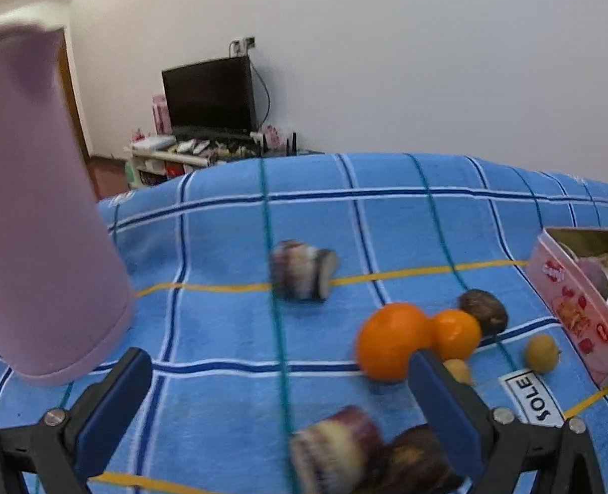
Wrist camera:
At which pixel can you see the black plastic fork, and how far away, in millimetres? There isn't a black plastic fork in this view.
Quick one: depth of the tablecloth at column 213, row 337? Somewhere near 189mm.
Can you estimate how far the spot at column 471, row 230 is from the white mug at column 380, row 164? No white mug in view, so I can't say.
